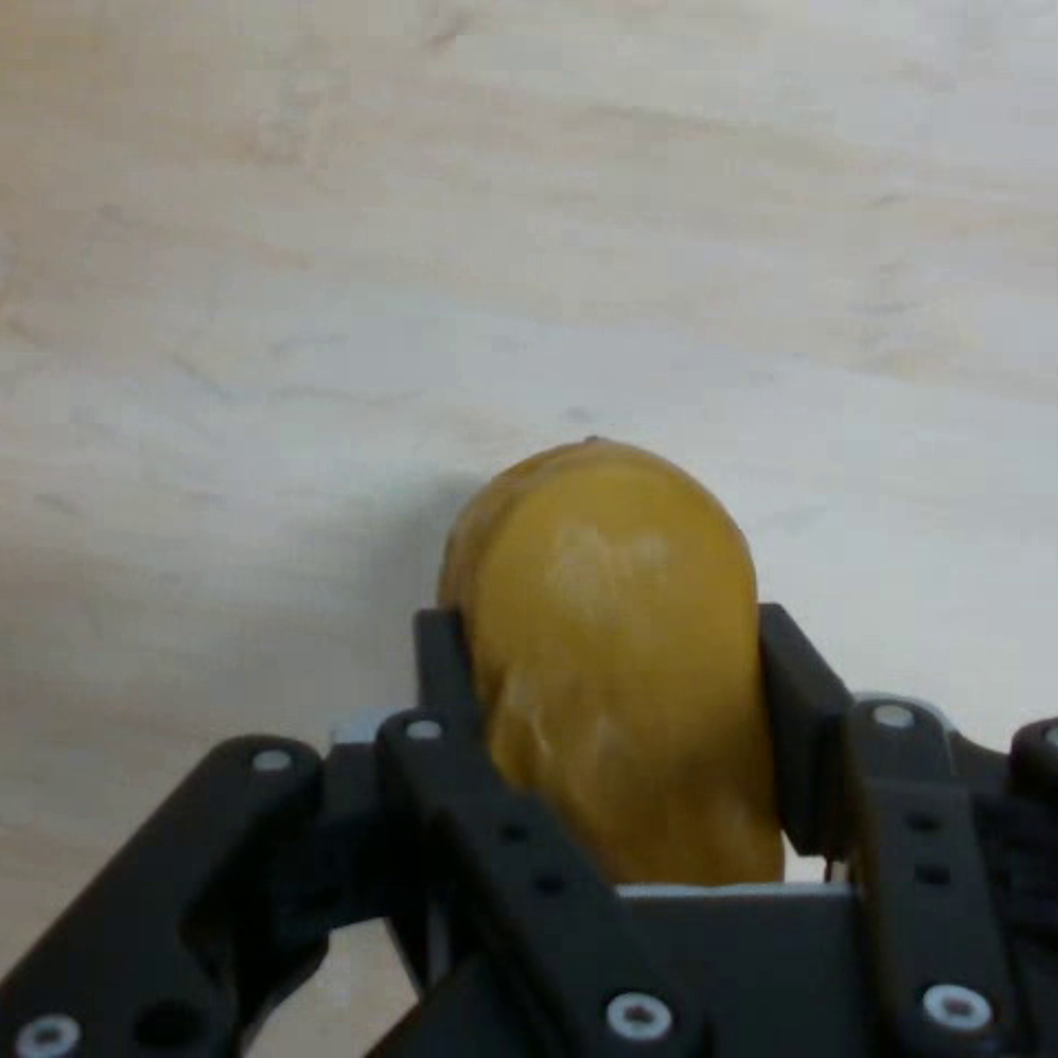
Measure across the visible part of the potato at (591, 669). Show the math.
Real span ~ 3.7 cm
Edges: (474, 681), (759, 653)
Span in pixels = sqrt((759 - 474)**2 + (681 - 653)**2) = 286 px
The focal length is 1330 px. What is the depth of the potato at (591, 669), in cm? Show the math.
Depth = focal length * real span / span in pixels = 1330 * 3.7 / 286 = 17.2 cm
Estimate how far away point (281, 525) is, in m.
0.28
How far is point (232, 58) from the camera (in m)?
0.31
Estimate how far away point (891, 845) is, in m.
0.12
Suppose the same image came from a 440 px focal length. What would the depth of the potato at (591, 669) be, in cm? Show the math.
Depth = focal length * real span / span in pixels = 440 * 3.7 / 286 = 5.7 cm
